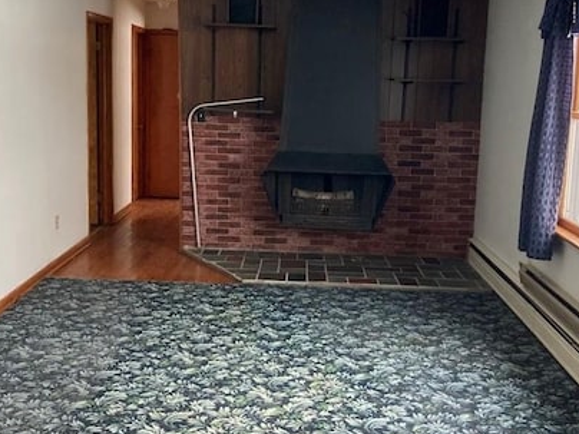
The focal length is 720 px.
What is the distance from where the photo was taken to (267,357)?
3.83 m

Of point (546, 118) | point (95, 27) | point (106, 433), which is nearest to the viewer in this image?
point (106, 433)

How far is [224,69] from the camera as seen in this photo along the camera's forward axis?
5.83 metres

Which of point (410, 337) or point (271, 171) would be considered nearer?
point (410, 337)

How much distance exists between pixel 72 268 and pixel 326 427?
2.99m

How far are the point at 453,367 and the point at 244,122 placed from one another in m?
2.91

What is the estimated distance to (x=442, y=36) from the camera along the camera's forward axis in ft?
18.7

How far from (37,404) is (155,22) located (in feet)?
19.2

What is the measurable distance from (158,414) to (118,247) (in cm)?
319

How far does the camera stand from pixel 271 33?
5.77m

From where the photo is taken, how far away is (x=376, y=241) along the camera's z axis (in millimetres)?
6053

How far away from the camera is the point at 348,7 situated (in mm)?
5261

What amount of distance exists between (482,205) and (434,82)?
1.05 meters

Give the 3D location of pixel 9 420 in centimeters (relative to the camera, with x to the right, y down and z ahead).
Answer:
(-118, 86, 305)

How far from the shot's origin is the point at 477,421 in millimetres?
3179

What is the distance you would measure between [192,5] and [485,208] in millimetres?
2827

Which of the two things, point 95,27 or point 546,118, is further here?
point 95,27

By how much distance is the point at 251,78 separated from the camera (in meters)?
5.84

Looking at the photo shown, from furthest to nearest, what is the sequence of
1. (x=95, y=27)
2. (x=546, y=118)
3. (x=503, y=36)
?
(x=95, y=27) > (x=503, y=36) > (x=546, y=118)

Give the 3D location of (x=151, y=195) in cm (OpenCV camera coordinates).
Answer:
(-162, -25, 840)

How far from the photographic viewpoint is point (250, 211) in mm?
6047

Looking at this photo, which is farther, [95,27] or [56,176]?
[95,27]

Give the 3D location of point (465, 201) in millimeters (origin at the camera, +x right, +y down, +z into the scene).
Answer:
(1449, -132, 5973)
